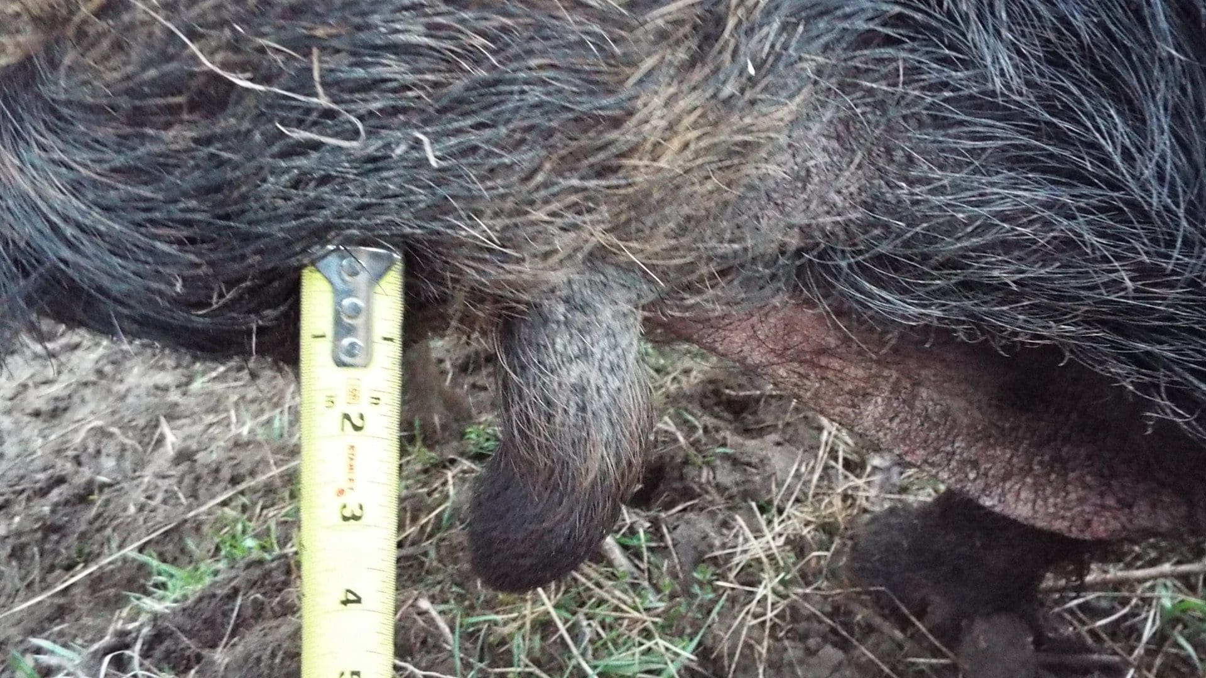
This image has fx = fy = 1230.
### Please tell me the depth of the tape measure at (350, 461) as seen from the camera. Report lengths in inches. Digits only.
14.2

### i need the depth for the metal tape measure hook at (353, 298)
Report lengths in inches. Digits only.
13.6

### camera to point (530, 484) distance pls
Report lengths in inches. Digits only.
15.5

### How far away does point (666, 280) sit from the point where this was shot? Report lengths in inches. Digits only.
14.7

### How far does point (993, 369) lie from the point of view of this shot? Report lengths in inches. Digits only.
16.1

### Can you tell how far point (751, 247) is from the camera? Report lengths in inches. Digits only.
14.5

